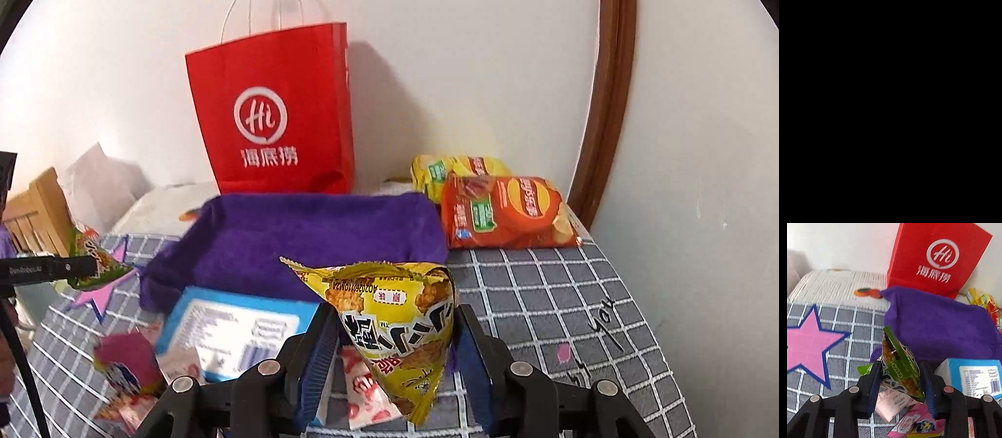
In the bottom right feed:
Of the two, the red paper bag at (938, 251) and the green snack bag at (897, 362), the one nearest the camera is the green snack bag.
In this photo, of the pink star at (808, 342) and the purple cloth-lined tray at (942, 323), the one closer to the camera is the pink star.
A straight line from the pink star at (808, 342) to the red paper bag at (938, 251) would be 35 centimeters long.
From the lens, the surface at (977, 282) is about 47 centimeters away.
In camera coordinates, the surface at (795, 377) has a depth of 18 centimeters.
